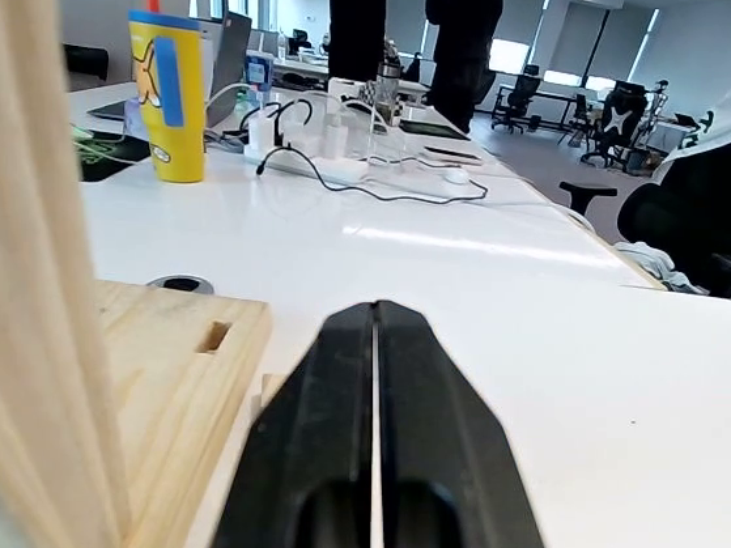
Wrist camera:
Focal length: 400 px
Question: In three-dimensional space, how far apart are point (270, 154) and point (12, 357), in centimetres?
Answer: Roughly 68.2 cm

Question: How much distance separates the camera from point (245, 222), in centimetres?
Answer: Roughly 50.0 cm

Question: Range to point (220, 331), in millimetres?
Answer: Roughly 271 mm

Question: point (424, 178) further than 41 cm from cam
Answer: Yep

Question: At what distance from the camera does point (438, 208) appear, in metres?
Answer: Roughly 0.671 m

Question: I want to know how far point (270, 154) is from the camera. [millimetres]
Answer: Roughly 711 mm

